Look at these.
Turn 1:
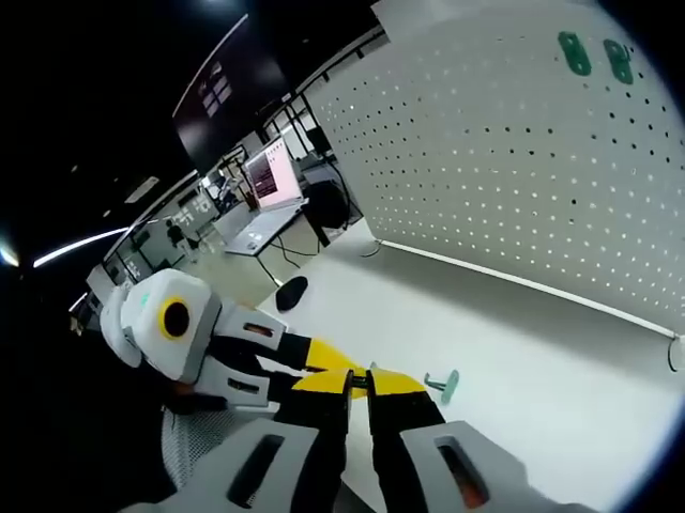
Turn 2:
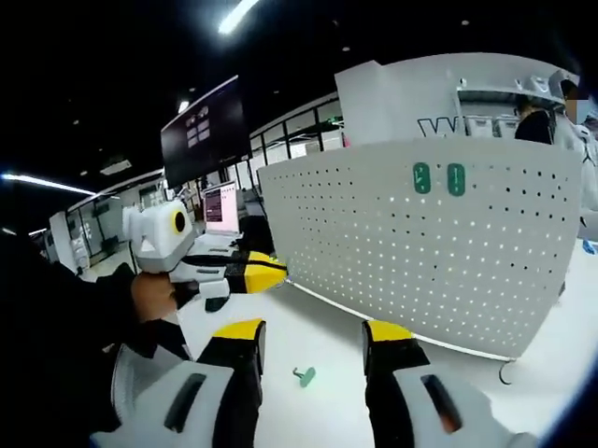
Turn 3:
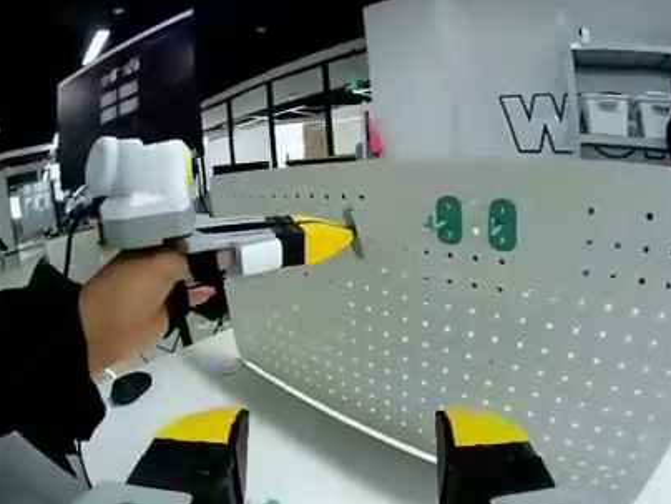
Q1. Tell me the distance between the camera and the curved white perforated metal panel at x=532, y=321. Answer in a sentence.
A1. Measured from the camera, the curved white perforated metal panel at x=532, y=321 is 276mm away.

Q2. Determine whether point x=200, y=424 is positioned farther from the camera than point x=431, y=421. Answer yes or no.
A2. No

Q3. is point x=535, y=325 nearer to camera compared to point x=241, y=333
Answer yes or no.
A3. Yes

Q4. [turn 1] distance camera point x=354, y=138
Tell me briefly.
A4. Looking through the camera, point x=354, y=138 is about 364mm away.

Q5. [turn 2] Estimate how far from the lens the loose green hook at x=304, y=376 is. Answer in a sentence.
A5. The z-distance from the camera to the loose green hook at x=304, y=376 is 277mm.

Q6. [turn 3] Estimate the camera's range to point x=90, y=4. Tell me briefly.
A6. The distance between the lens and point x=90, y=4 is 1684mm.

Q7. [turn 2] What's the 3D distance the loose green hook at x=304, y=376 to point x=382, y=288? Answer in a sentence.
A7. distance from the loose green hook at x=304, y=376 to point x=382, y=288 is roughly 225mm

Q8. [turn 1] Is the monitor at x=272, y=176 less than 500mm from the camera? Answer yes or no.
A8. No

